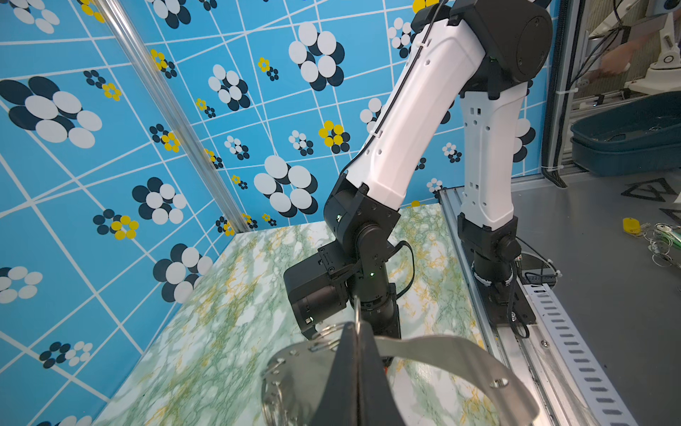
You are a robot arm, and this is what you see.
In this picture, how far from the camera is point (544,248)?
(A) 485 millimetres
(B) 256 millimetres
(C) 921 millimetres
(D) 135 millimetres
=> A
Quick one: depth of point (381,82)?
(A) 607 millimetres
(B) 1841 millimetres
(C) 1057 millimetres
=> A
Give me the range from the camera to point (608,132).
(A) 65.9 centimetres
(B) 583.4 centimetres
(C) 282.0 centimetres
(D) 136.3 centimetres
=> A
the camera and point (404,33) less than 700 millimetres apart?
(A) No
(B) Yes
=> B
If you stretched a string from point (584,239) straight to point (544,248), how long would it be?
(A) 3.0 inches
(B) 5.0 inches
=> A
